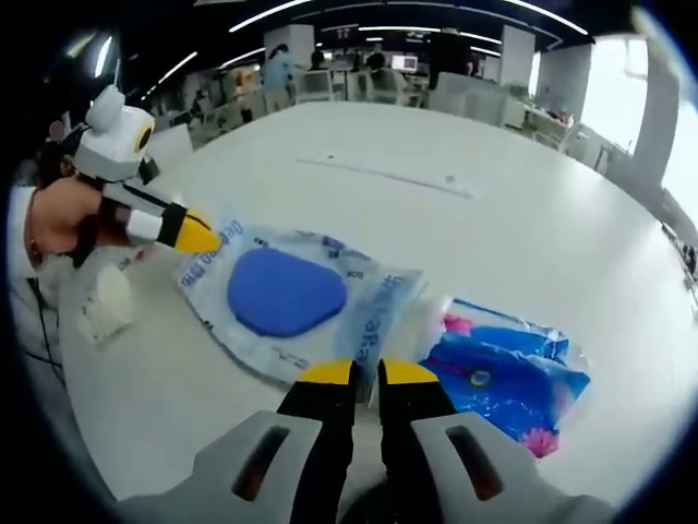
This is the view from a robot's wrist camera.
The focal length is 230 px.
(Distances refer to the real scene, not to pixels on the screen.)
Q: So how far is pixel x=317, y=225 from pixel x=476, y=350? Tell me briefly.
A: About 7.6 in apart.
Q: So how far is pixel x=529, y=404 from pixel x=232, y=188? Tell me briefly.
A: About 17.3 in apart.
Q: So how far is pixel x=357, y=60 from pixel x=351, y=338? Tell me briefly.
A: About 146.1 in apart.
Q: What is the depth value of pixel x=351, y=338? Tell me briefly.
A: Estimated at 5.4 in.
